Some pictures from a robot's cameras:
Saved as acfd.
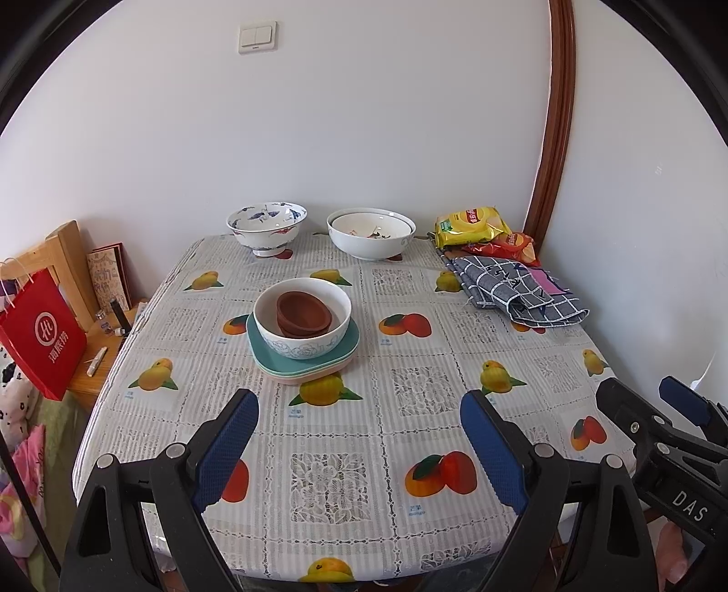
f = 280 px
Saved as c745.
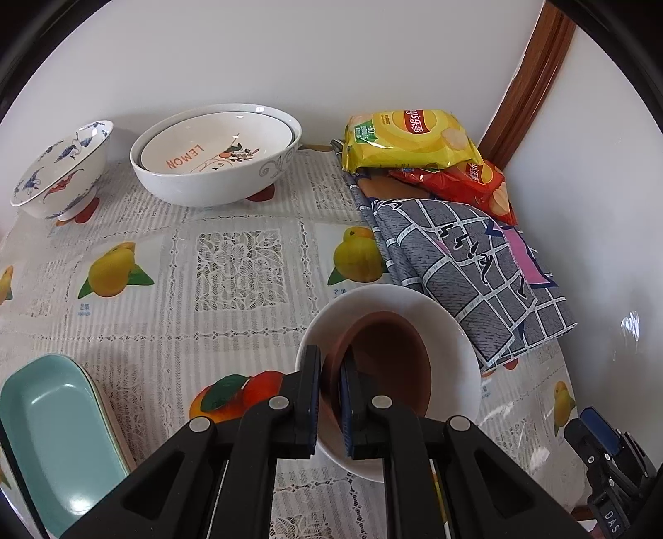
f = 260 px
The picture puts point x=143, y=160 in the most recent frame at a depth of 197 millimetres.
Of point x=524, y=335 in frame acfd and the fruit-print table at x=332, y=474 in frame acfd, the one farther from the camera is point x=524, y=335 in frame acfd.
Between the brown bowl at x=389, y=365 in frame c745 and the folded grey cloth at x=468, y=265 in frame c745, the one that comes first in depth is the brown bowl.
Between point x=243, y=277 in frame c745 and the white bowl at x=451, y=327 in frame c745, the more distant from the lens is point x=243, y=277 in frame c745.
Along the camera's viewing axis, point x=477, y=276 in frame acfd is 486 millimetres out.
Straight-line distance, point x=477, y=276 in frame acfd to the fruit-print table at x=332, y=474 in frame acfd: 412 millimetres.
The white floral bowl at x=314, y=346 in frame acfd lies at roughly 315 millimetres from the camera.
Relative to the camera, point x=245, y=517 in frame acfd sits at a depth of 207 millimetres.
